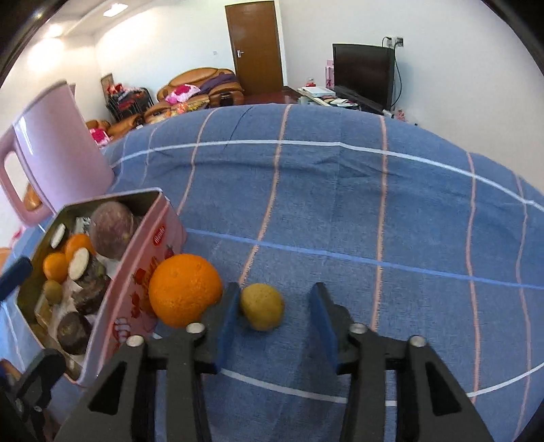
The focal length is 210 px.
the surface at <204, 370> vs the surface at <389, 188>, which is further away the surface at <389, 188>
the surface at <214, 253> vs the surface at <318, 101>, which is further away the surface at <318, 101>
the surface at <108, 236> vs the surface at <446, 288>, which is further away the surface at <108, 236>
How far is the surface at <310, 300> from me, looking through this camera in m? 0.119 meters
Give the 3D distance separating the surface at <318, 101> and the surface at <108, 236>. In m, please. 1.781 meters
